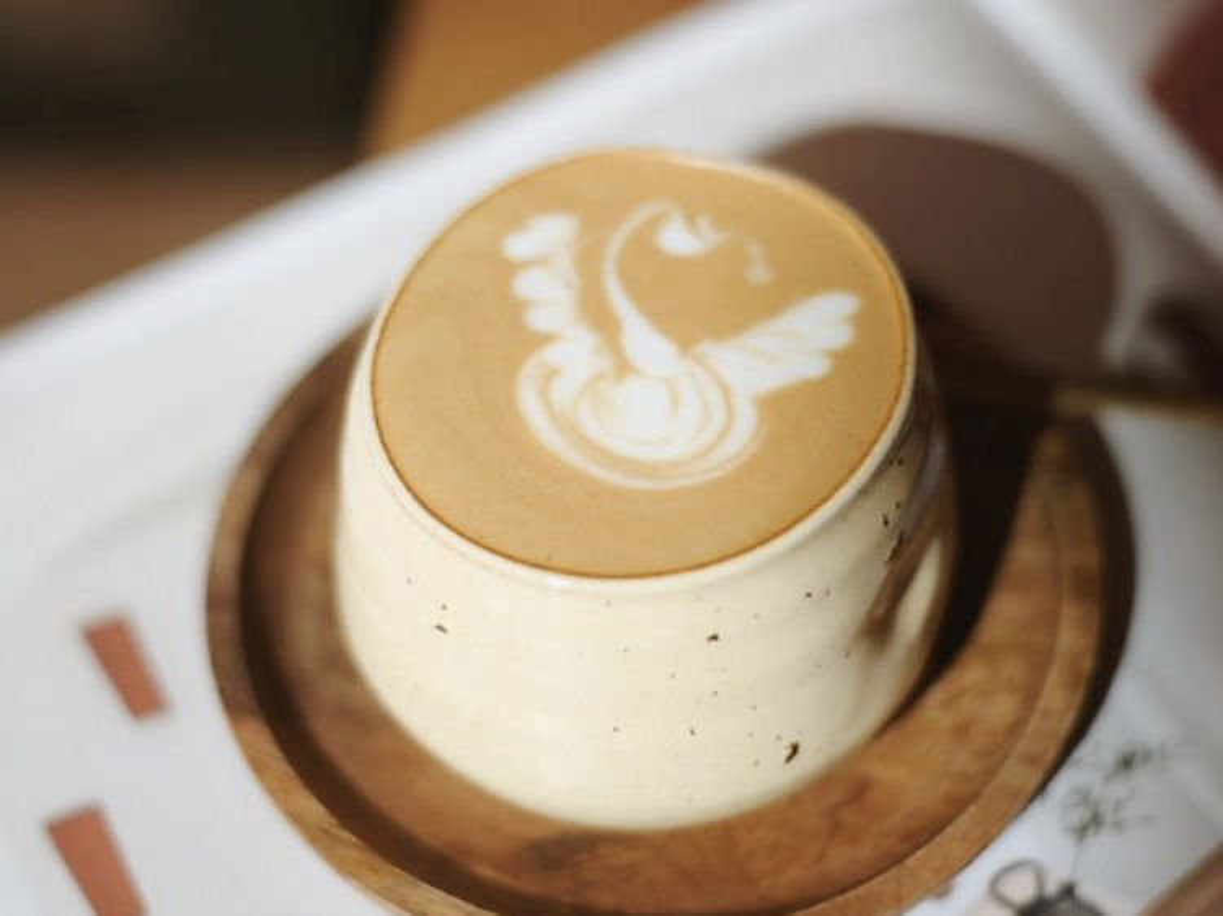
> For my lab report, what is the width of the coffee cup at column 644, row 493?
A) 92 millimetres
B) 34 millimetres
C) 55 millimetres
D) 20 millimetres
A)
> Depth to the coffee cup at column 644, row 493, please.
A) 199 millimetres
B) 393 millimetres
B)
